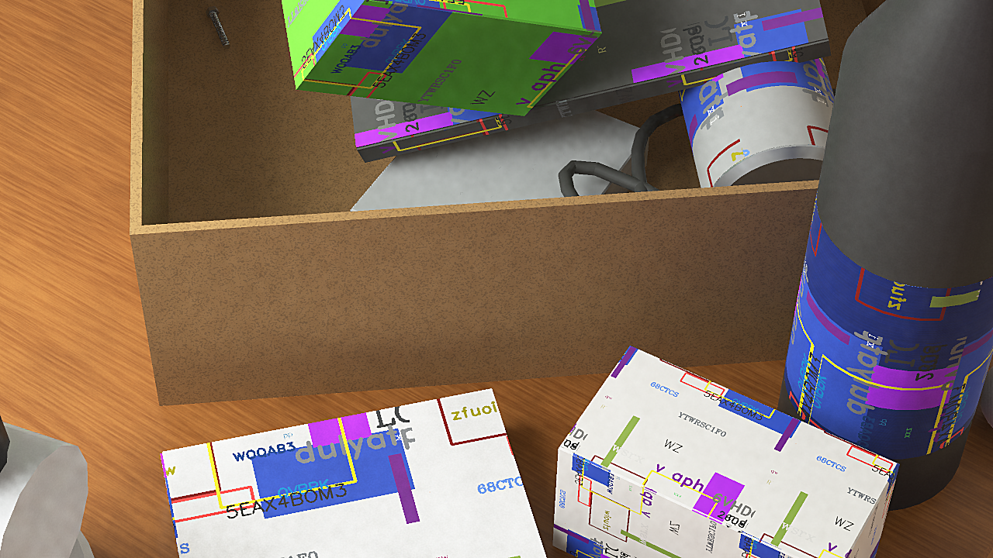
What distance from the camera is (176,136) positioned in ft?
3.648

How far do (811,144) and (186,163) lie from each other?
1.082 feet

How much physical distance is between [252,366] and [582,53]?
22.4 centimetres

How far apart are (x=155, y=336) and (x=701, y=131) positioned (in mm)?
280

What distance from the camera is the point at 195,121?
3.674 ft

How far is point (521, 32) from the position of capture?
0.958 m

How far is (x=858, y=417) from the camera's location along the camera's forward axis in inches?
36.03

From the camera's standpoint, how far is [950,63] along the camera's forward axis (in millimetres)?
777

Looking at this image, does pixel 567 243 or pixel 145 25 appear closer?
pixel 567 243

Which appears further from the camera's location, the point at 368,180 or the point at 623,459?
the point at 368,180

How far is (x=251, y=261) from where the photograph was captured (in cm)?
92.7

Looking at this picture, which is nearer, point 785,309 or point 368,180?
point 785,309

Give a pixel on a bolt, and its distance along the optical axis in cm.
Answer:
(218, 26), 116.2 cm

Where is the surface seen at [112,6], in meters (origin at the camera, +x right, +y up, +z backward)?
(-0.216, 0.154, -1.184)

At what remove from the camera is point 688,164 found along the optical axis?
110.3 cm

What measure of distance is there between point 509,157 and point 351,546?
246mm

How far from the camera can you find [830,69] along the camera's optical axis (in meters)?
1.153

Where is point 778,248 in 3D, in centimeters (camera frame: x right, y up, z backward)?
(12.8, 1.4, -95.8)
